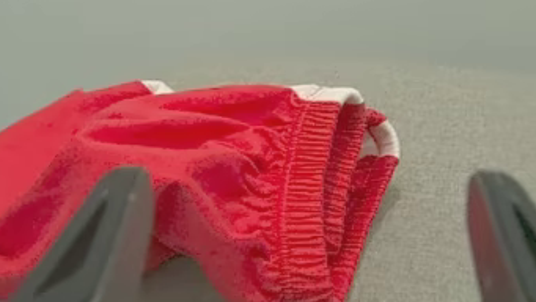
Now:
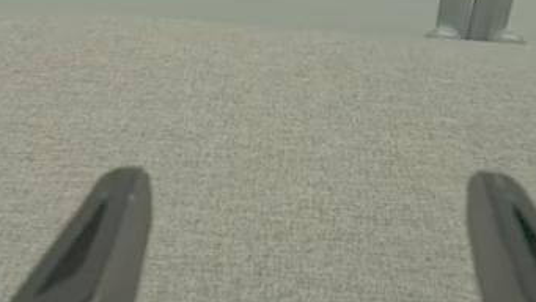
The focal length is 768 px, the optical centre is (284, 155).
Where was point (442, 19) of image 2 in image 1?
out of view
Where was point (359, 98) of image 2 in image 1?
out of view
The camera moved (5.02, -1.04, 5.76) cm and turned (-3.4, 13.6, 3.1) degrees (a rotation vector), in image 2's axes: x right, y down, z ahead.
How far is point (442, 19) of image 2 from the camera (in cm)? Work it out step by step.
Same point in image 1: out of view, so can't triangulate
Depth ≈ 77.3 cm
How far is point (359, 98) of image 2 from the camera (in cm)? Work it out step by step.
Same point in image 1: out of view, so can't triangulate
Depth ≈ 36.9 cm
